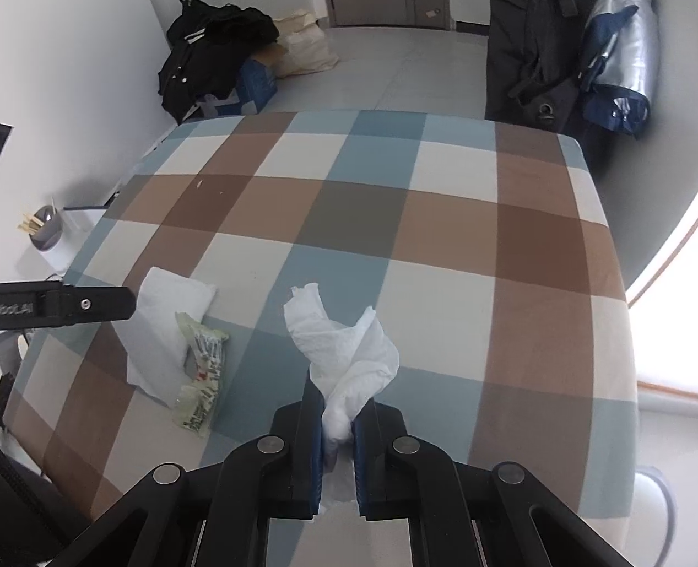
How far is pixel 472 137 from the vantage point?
0.259 meters

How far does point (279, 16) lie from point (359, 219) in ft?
6.740

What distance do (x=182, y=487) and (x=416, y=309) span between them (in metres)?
0.147

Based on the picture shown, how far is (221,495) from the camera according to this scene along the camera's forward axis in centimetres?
5.7

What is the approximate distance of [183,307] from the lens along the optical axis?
7.74 inches

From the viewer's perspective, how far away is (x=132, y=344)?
0.182m

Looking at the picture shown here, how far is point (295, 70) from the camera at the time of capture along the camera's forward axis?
4.390ft

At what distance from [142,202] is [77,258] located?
86mm

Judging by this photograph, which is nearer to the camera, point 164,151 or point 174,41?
point 164,151

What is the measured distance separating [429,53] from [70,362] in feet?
6.213

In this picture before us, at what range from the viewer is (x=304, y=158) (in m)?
0.268

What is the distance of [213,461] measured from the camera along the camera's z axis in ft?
0.486

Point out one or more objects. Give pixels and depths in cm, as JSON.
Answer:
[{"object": "crinkled green-and-white wrapper", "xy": [202, 376], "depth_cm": 16.8}]

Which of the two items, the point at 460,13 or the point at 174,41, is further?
the point at 460,13

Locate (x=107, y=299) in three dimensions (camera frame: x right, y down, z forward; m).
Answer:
(-0.127, 0.008, 0.146)

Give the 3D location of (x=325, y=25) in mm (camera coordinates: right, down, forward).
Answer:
(-151, -1871, 1938)

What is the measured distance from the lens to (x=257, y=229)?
0.756 ft

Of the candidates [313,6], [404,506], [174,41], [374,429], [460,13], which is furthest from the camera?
[313,6]
